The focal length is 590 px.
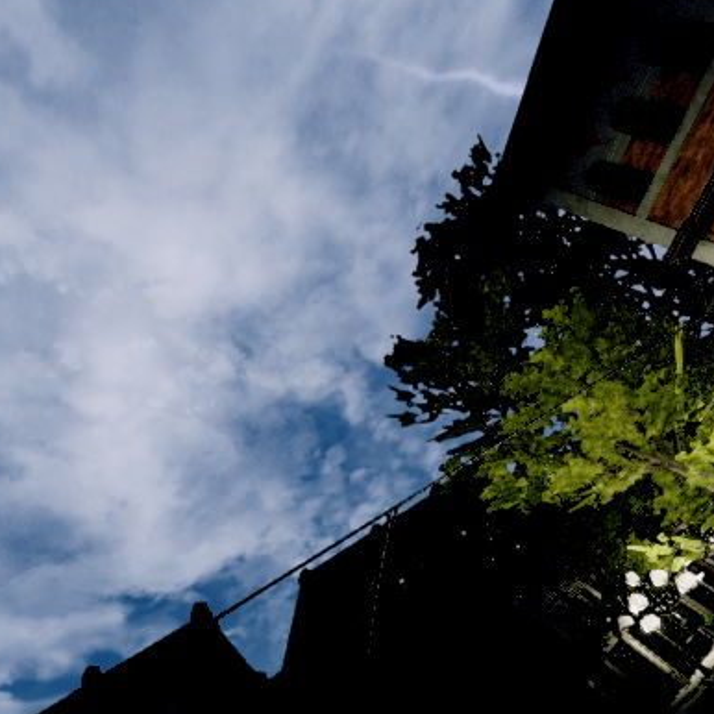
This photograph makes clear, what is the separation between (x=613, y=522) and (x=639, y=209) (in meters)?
18.8

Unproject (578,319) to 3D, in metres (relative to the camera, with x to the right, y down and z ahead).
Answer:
(4.01, -0.52, 12.00)

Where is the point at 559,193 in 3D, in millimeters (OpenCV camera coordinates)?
(3639, -2840, 12349)

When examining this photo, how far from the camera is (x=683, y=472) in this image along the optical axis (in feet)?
37.6

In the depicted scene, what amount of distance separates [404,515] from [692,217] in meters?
23.3

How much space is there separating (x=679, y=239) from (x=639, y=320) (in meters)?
2.56

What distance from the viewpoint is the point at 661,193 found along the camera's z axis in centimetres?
1139

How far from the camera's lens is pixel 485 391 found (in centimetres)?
1280

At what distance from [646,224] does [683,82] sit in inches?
82.2

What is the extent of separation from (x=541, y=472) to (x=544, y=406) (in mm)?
1287

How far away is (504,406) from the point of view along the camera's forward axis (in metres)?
15.4

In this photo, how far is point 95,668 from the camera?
19731 millimetres

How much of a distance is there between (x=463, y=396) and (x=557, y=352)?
2.63 metres

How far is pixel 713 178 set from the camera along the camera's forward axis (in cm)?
1067

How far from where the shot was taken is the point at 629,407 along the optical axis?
1119cm

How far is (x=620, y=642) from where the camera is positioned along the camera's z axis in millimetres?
27821

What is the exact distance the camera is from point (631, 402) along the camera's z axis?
1117 cm

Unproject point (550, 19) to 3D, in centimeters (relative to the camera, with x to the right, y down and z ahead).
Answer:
(309, -544, 1159)
